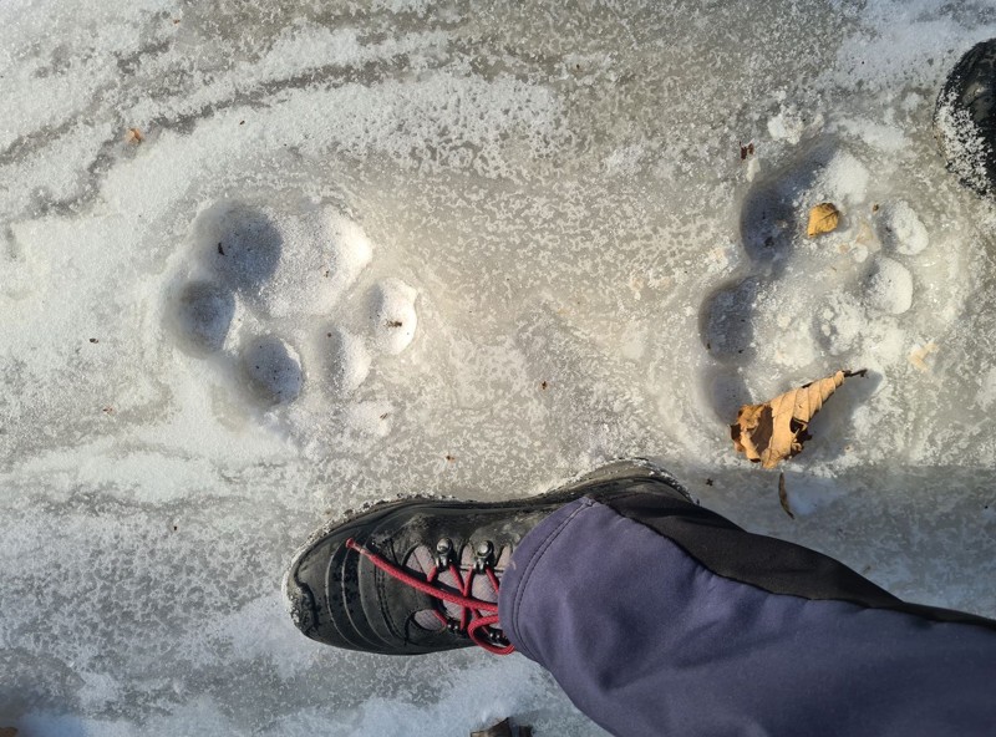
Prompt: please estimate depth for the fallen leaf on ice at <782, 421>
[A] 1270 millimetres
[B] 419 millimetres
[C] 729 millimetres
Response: C

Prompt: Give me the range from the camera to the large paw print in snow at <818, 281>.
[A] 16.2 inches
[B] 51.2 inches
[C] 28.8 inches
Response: C

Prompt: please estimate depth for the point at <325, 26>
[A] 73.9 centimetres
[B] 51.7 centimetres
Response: A

